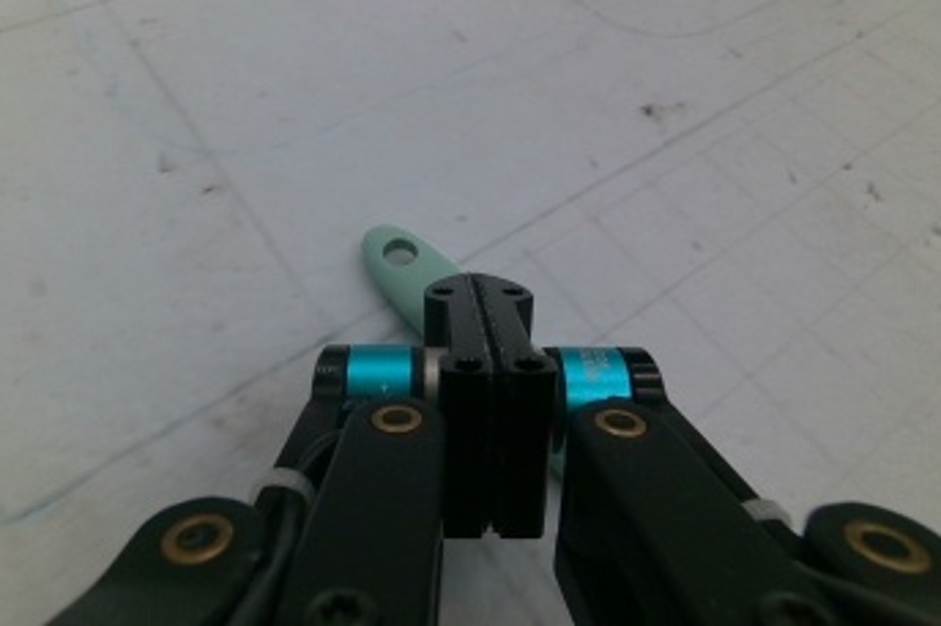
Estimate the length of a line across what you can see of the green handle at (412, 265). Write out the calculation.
Physical span ≈ 1.2 cm
Opposite edges: (386, 293), (430, 248)
Apparent span = √((430 - 386)² + (293 - 248)²) = 63 px
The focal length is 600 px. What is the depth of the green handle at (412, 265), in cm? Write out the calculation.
Distance = focal length · physical span / apparent span = 600 · 1.2 / 63 = 11.4 cm
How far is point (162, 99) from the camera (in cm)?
14.9
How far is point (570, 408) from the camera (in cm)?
8.0
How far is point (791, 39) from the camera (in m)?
0.180
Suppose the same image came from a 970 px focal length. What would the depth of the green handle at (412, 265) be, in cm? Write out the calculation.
Distance = focal length · physical span / apparent span = 970 · 1.2 / 63 = 18.5 cm
